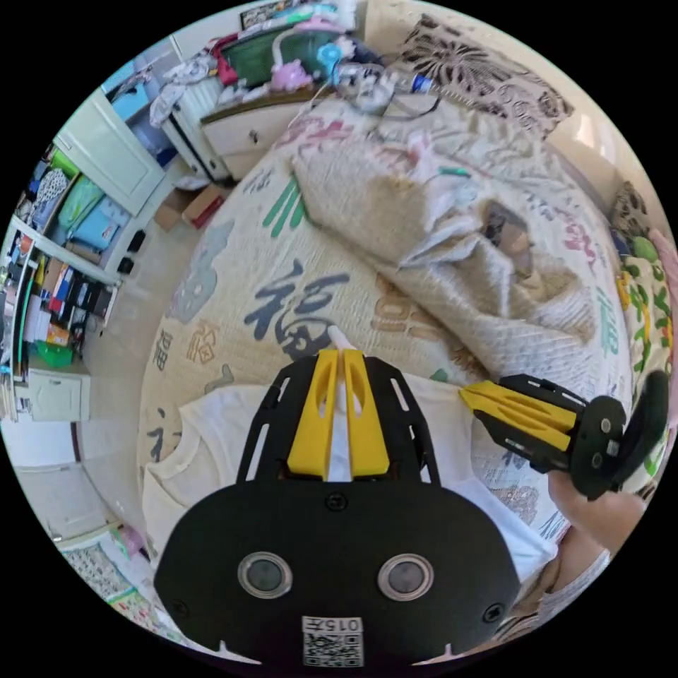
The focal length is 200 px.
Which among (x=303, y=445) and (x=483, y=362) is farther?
(x=483, y=362)

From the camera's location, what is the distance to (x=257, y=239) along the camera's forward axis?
0.254 meters

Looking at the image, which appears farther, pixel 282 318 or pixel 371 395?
pixel 282 318

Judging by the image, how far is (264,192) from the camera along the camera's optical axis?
0.871ft

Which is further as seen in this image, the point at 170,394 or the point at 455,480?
the point at 170,394

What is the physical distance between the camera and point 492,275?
167 mm

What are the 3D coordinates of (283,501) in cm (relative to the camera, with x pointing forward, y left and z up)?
(4.4, 1.6, -4.4)

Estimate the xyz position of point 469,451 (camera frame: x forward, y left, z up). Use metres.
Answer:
(0.194, -0.159, -0.132)

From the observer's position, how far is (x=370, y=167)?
21.8cm

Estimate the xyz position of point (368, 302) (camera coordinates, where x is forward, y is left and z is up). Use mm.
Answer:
(227, -32, 49)

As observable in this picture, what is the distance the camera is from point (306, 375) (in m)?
0.099

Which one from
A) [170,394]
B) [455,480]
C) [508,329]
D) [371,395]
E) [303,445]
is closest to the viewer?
[303,445]

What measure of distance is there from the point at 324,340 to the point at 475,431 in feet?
0.722

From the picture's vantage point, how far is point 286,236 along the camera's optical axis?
252 mm

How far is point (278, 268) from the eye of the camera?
24.6 cm

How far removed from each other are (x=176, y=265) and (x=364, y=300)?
3.967 ft

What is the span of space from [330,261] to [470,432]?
0.910ft

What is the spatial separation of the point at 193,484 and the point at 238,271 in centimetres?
32.8

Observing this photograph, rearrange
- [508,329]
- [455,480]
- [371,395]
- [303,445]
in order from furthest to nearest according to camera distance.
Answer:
[455,480] → [508,329] → [371,395] → [303,445]

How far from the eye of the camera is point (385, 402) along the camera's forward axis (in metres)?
0.084

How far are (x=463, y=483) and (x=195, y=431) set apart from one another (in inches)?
14.54

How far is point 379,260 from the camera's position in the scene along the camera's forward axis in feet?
0.711

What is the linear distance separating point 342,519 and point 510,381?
22.1 centimetres
